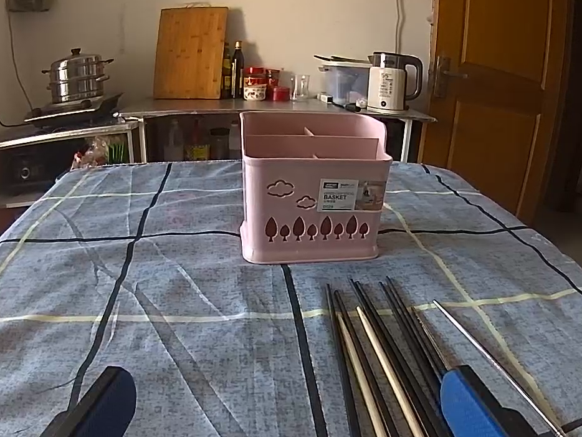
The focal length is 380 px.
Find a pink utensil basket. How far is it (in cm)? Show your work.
Location: (311, 198)
Edge pixels: (244, 187), (386, 187)
Apparent span = 386 - 244 = 142 px
Physical span ~ 14.1 cm
Distance from the camera = focal length * physical span / apparent span = 380 * 14.1 / 142 = 37.7 cm
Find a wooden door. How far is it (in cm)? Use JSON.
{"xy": [489, 30], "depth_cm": 127.7}
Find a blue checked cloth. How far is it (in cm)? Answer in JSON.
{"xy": [184, 298], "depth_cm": 32.9}
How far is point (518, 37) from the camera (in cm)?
129.6
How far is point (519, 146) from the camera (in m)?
1.580
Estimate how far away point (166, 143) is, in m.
1.570
